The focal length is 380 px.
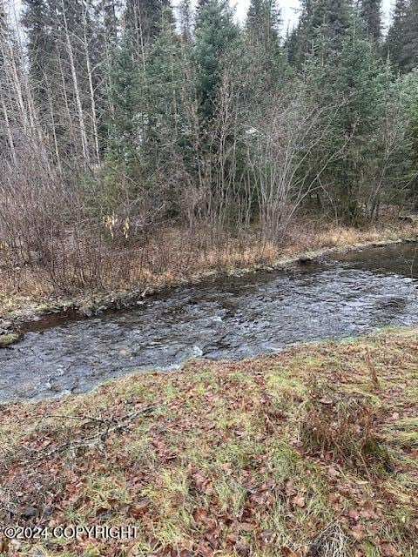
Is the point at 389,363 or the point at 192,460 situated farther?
the point at 389,363

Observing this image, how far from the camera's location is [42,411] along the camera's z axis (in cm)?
503

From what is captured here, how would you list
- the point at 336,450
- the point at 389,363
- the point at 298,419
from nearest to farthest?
the point at 336,450
the point at 298,419
the point at 389,363

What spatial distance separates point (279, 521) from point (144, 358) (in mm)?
4803

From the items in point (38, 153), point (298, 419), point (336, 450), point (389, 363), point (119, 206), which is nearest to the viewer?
point (336, 450)

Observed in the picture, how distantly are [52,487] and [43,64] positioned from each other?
90.0 ft

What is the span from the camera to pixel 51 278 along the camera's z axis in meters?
10.2

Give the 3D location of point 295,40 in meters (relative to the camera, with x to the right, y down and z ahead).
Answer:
(7.61, -20.93, 33.06)

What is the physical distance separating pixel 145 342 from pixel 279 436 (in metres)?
4.73

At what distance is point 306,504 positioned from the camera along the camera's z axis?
2.80 meters

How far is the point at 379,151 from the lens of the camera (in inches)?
731

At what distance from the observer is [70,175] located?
406 inches

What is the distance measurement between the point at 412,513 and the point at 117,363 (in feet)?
17.5

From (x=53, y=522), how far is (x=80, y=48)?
26.5 meters

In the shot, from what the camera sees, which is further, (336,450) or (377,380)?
(377,380)

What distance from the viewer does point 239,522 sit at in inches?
109

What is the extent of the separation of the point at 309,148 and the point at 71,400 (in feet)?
45.3

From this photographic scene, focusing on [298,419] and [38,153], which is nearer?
[298,419]

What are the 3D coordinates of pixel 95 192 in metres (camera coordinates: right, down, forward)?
(-3.41, -2.57, 11.28)

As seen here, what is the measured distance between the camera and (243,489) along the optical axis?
3025 millimetres

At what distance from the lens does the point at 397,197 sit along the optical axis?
19906 mm

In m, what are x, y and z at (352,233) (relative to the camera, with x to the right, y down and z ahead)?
(6.82, -2.13, 17.91)

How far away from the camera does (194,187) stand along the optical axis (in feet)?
44.5
